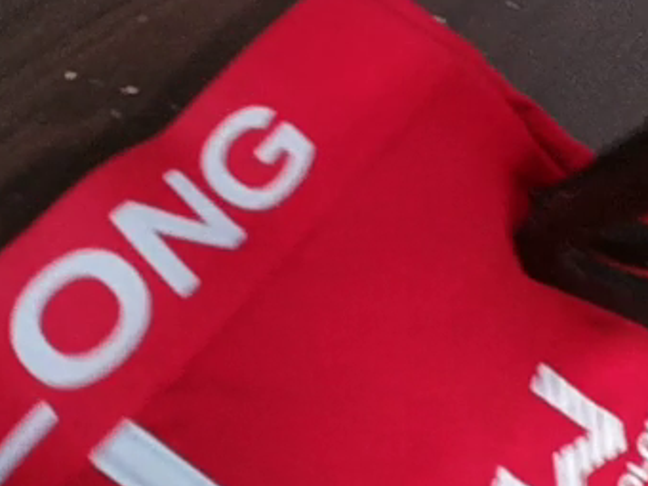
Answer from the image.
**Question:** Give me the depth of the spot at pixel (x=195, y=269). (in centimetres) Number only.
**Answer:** 11.6

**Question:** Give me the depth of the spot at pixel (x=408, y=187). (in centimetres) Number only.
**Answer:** 14.3

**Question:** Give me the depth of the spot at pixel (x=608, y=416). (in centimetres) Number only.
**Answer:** 14.8

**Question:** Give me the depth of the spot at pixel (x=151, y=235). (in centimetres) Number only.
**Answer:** 11.4

